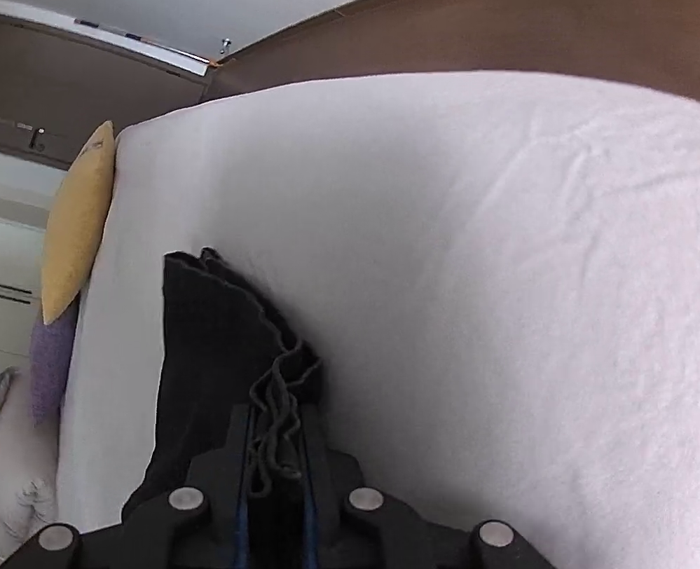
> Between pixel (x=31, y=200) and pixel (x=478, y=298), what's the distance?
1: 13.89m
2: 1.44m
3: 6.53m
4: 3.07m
4
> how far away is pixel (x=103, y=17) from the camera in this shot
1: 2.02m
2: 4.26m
1
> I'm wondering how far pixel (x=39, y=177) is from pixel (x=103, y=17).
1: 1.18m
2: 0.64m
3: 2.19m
1
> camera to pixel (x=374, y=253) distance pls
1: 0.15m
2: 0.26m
1
